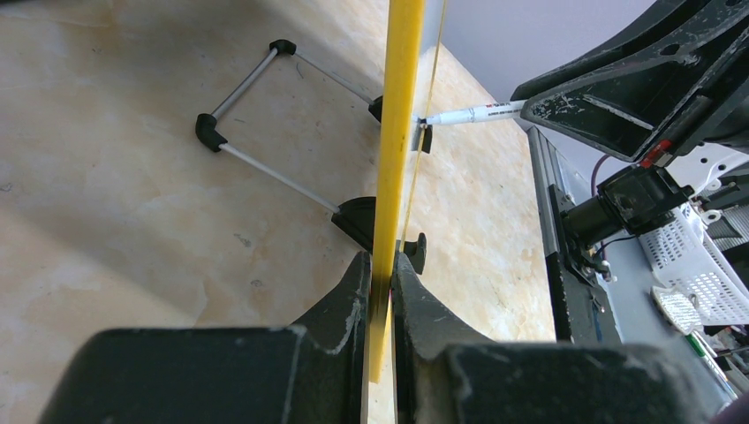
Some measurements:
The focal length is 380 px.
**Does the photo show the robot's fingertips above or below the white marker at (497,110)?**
Below.

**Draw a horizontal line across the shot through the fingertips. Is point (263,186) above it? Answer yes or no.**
Yes.

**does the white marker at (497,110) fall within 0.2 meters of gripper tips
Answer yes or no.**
Yes.

